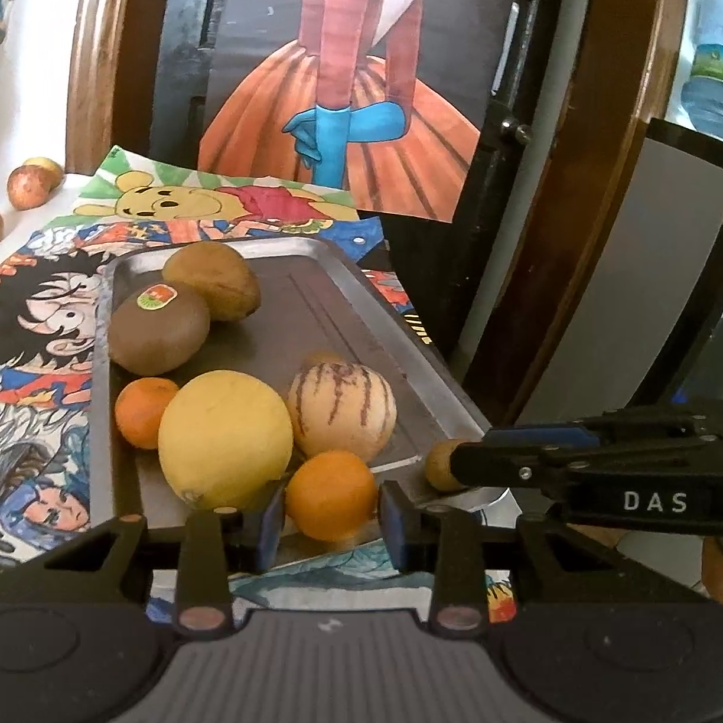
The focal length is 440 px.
Input: the move from the tray located at column 319, row 303 to the orange fruit located at column 332, row 492 in camera left/right, up/down, forward/back? Give it in centimeters.
Output: 0.9cm right, 9.5cm down, 18.6cm back
Input: Is the orange fruit located at column 332, row 492 wider than what fits between fingers that open to 2cm? (yes/no)
Output: yes
